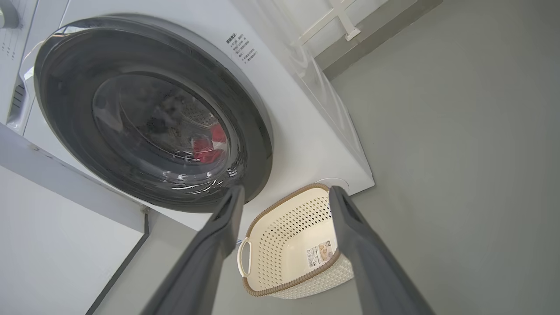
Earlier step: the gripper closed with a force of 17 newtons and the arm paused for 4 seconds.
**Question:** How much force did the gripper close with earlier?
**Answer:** 17 newtons

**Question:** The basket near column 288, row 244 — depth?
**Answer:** 648 millimeters

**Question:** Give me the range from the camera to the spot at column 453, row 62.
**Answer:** 630 millimeters

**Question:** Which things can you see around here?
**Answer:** I can see a white front-loading washing machine, a cream basket with a brown rim, a grey floor, part of a white rack or railing, and two dark gripper fingers.

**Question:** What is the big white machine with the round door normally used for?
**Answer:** Washing clothes

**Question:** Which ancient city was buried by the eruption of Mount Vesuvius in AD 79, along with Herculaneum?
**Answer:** Pompeii

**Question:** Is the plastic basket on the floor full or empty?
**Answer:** The basket looks empty apart from a label inside it.

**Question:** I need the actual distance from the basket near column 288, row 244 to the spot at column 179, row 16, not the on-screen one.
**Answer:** 607 millimeters

